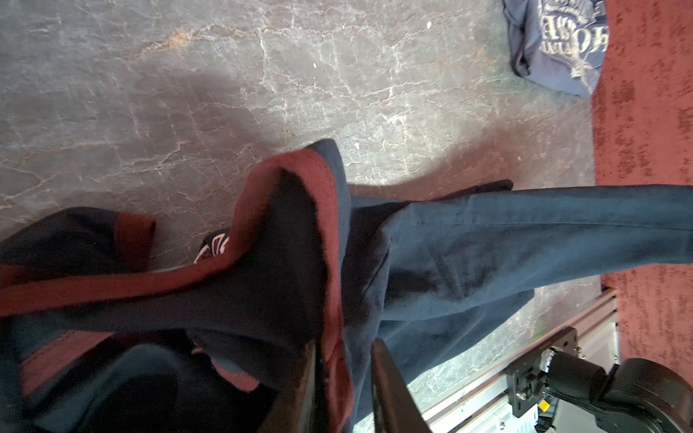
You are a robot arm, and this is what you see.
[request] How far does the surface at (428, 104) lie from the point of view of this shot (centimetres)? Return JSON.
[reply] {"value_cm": 30.0}
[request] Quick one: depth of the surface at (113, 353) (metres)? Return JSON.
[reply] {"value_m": 0.147}
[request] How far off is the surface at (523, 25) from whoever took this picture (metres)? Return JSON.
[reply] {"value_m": 0.366}
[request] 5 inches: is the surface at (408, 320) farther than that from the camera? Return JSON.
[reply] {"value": true}
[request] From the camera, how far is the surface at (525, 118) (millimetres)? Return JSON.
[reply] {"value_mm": 395}
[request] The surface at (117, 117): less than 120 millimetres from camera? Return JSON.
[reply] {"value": false}
